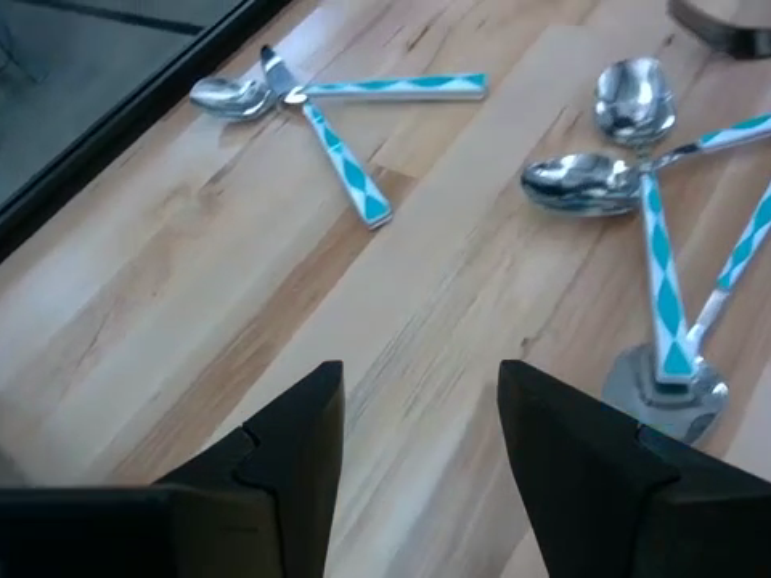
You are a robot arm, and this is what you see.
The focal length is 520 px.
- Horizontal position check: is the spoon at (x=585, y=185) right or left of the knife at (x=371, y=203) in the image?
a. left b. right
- b. right
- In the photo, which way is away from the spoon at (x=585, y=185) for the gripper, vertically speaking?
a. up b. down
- b. down
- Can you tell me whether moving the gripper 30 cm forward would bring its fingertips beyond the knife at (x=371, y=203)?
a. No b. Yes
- b. Yes
